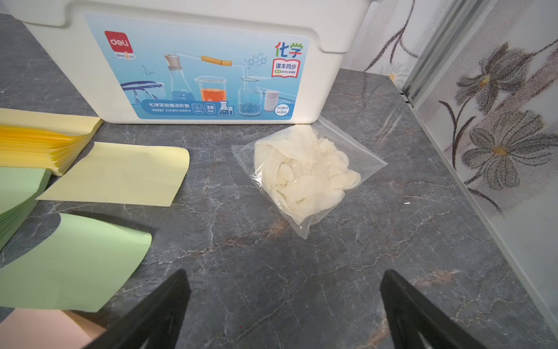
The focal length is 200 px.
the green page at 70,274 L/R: Left
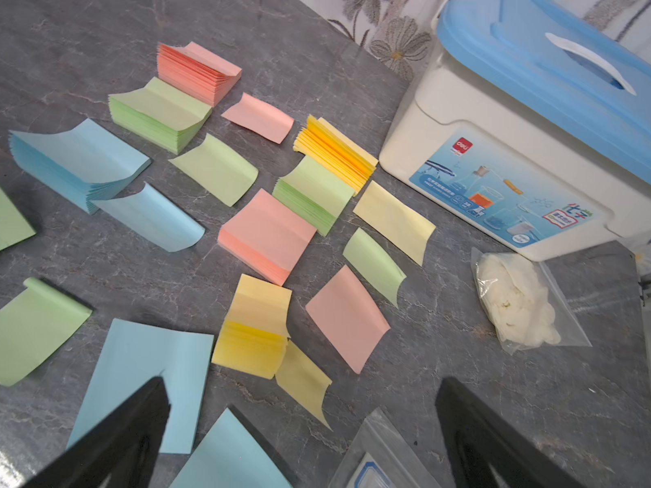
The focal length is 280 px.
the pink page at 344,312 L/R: Right
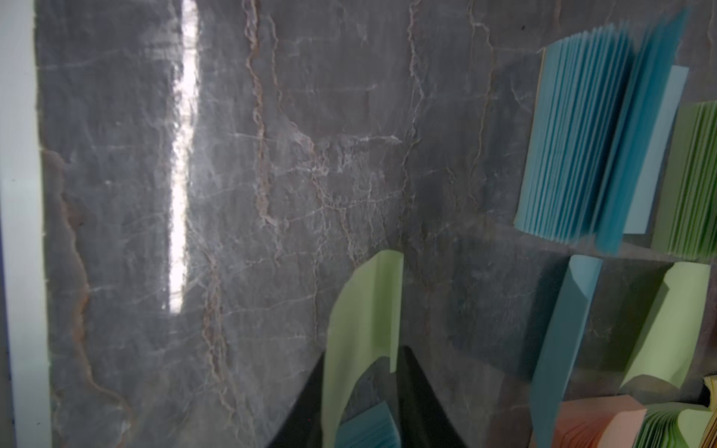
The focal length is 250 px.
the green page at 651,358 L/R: Right
